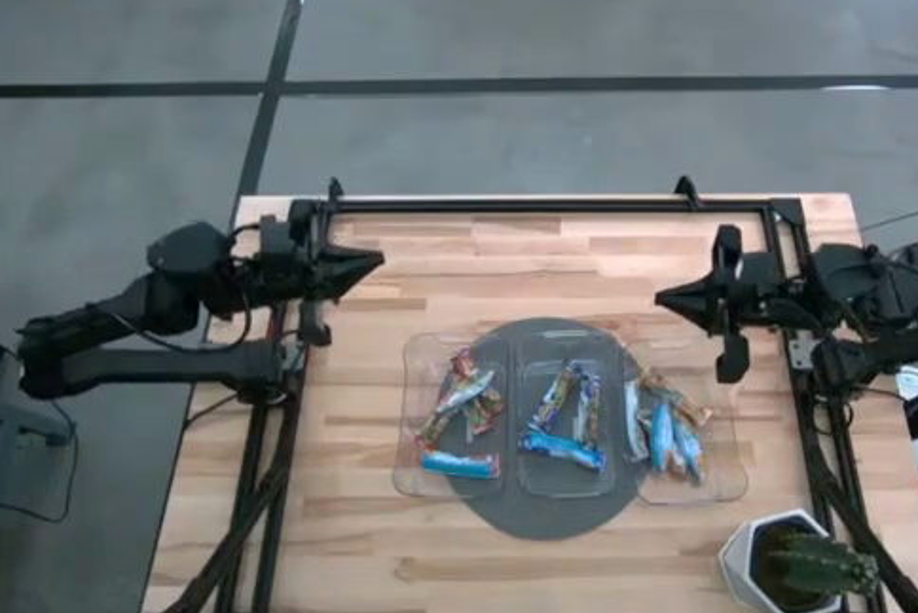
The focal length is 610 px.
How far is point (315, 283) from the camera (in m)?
0.687
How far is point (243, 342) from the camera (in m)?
0.906
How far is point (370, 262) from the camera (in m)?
0.716
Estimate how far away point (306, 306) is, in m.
0.660
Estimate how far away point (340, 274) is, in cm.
69.9
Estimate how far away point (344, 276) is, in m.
0.715
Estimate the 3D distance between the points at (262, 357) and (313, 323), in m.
0.318
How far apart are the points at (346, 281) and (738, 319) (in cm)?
46.1
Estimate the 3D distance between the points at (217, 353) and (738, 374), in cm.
73.0
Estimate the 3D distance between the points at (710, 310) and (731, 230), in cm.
10.9
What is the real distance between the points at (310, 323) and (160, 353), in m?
0.355
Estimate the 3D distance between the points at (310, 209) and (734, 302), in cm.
51.7
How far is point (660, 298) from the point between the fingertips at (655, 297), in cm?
1.0
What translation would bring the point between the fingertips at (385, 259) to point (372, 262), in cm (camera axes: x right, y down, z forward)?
-1.3, 0.5, -1.2
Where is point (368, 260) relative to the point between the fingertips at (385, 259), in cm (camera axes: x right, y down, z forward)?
-1.7, 0.3, -1.2
